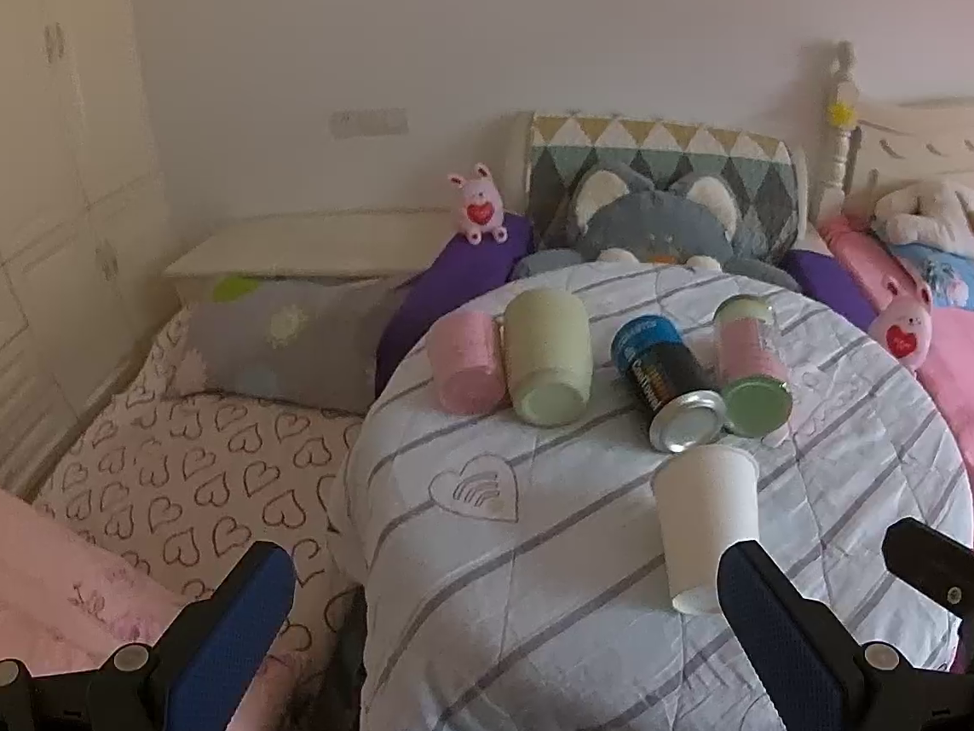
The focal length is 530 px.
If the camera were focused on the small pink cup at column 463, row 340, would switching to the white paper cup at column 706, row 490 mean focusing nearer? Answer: yes
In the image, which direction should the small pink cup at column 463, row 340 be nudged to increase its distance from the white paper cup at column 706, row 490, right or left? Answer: left
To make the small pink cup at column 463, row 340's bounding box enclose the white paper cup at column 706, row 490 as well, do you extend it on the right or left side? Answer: right
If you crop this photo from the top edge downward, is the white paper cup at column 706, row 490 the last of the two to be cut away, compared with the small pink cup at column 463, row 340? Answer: yes
